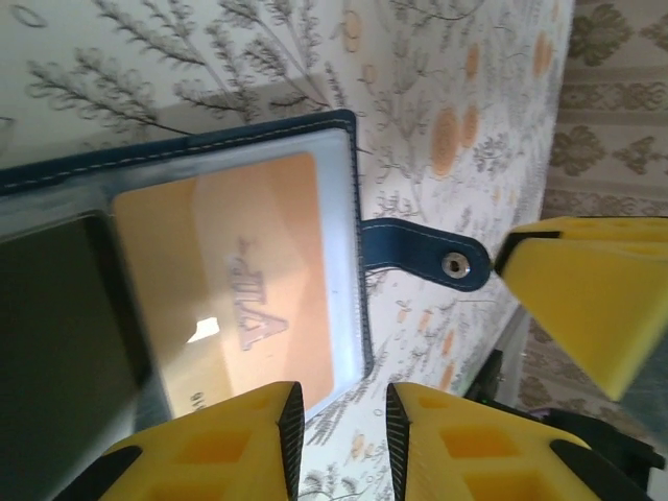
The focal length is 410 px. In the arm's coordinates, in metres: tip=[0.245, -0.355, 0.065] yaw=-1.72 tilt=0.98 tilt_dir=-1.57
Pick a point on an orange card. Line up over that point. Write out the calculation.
Orange card: at (235, 303)
Where the gripper would land: (243, 355)
Error right in the image ≈ 0.000 m
Error up in the image ≈ 0.016 m
Image right, in the arm's axes = (cos(yaw), sin(yaw)) = (cos(-1.72), sin(-1.72)) = (-0.149, -0.989)
Image up, in the arm's axes = (-sin(yaw), cos(yaw)) = (0.989, -0.149)
Move = error right · image right + error up · image up = 0.000 · (-0.149, -0.989) + 0.016 · (0.989, -0.149) = (0.016, -0.002) m
Target = tip + move = (0.245, -0.355) + (0.016, -0.002) = (0.261, -0.357) m
Distance to move = √(0.016² + (-0.002)²) = 0.016 m
Lined up before the move (within 0.02 m)? 0.016 < 0.02, so yes
